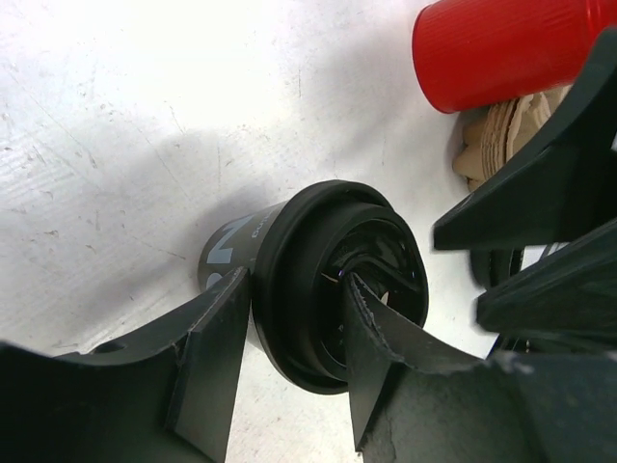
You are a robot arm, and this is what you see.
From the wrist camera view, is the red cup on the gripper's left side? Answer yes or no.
No
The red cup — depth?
307 millimetres
